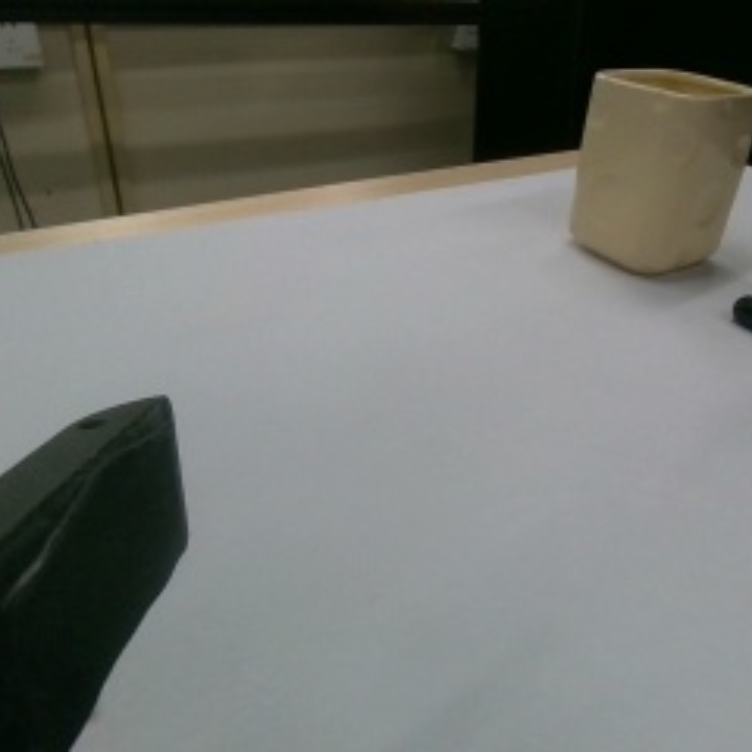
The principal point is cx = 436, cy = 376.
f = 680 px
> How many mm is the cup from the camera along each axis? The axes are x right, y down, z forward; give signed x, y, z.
(128, -141, 369)
